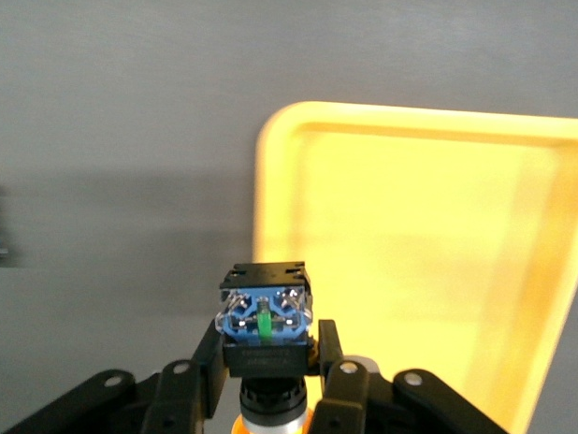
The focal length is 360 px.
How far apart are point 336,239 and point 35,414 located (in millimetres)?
252

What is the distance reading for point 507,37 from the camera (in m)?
0.27

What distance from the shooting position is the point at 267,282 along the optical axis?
5.52 inches

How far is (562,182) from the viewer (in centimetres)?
29.7

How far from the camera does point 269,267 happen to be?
0.16 metres

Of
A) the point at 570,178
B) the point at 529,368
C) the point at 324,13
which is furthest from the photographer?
the point at 529,368

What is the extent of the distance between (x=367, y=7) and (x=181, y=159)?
0.19m

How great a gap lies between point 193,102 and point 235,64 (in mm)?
45

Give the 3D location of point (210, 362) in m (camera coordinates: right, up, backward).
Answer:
(-0.028, -0.051, -0.127)

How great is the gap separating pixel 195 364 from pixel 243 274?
0.147ft

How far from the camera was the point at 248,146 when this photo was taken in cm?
29.9

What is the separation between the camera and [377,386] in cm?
11.4

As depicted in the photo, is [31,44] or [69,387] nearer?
[31,44]

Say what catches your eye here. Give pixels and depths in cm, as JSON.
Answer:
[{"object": "blue relay", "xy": [265, 327], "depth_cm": 13.6}]

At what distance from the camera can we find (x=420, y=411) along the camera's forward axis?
0.315ft

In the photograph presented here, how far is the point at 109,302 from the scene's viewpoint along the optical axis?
35.0 centimetres

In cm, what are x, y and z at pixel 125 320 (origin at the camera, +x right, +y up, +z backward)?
(-16.1, -10.2, -35.6)

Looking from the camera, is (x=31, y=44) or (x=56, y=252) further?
(x=56, y=252)
